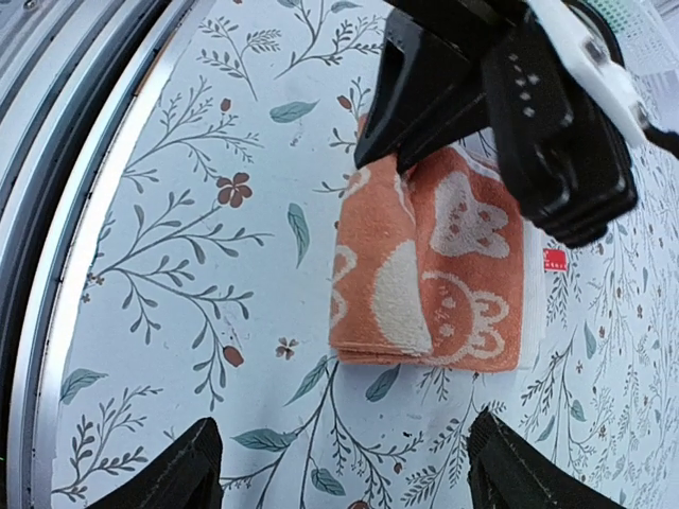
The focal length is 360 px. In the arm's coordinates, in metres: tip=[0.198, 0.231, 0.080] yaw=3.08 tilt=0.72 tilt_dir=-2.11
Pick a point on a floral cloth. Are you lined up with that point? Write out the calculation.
Floral cloth: pixel (206, 304)
Going straight down, the gripper lands at: (286, 391)
Gap right in the image ≈ -0.037 m
Gap up in the image ≈ 0.041 m
Image right, in the arm's axes = (cos(yaw), sin(yaw)) = (cos(3.08), sin(3.08)) = (-0.998, 0.062)
Image up, in the arm's axes = (-sin(yaw), cos(yaw)) = (-0.062, -0.998)
Move = gap right × image right + gap up × image up = -0.037 × (-0.998, 0.062) + 0.041 × (-0.062, -0.998) = (0.034, -0.043) m
Target = tip + move = (0.198, 0.231) + (0.034, -0.043) = (0.232, 0.188) m
Length of the move = √(0.034² + (-0.043)²) = 0.055 m
Lined up (within 0.02 m)? 0.055 ≥ 0.02, so no
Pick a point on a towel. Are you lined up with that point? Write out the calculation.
Towel: pixel (439, 275)
Going straight down, the gripper lands at: (286, 391)
Gap right in the image ≈ 0.081 m
Gap up in the image ≈ 0.055 m
Image right, in the arm's axes = (cos(yaw), sin(yaw)) = (cos(3.08), sin(3.08)) = (-0.998, 0.062)
Image up, in the arm's axes = (-sin(yaw), cos(yaw)) = (-0.062, -0.998)
Move = gap right × image right + gap up × image up = 0.081 × (-0.998, 0.062) + 0.055 × (-0.062, -0.998) = (-0.084, -0.050) m
Target = tip + move = (0.198, 0.231) + (-0.084, -0.050) = (0.114, 0.181) m
Length of the move = √((-0.084)² + (-0.050)²) = 0.098 m
Lined up (within 0.02 m)? 0.098 ≥ 0.02, so no
